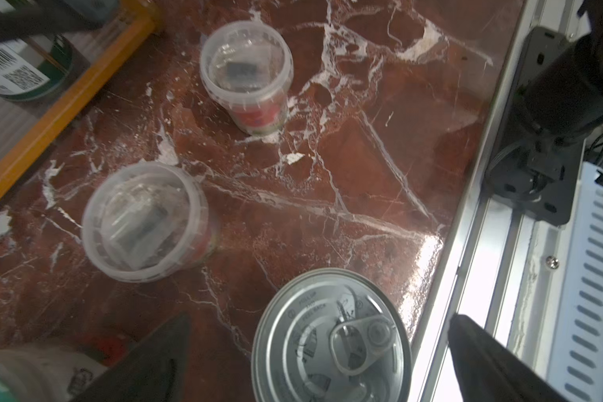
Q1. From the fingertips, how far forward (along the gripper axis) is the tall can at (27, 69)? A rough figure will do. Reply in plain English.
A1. The forward offset of the tall can at (27, 69) from the gripper's fingertips along the tool axis is 17 cm.

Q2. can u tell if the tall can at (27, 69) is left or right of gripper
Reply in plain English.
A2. Relative to the end effector, the tall can at (27, 69) falls on the left.

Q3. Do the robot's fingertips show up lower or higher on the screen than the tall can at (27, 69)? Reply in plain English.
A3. In the image, the robot's fingertips appear lower than the tall can at (27, 69).

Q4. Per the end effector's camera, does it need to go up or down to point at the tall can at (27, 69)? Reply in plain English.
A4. To face the tall can at (27, 69) head-on, the arm should shift in its camera frame up.

